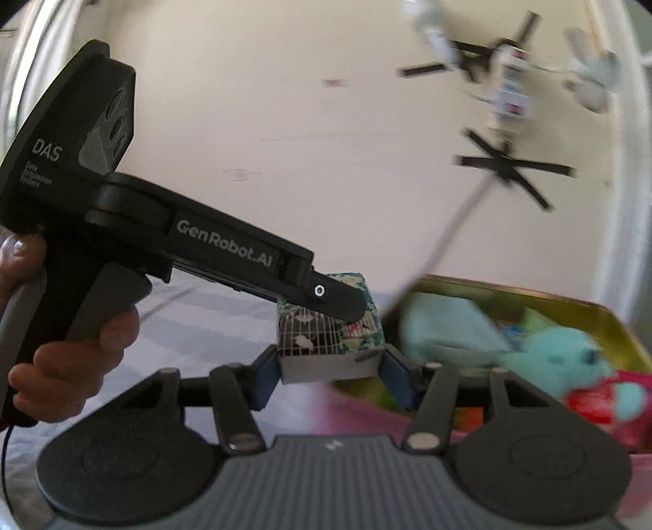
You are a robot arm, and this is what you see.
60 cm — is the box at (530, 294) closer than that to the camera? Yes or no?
Yes
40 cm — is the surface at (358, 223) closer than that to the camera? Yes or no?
No
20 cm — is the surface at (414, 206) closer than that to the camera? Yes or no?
No
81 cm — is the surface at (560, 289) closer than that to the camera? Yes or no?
Yes
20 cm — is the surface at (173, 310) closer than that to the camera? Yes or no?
No
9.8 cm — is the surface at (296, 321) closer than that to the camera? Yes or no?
No
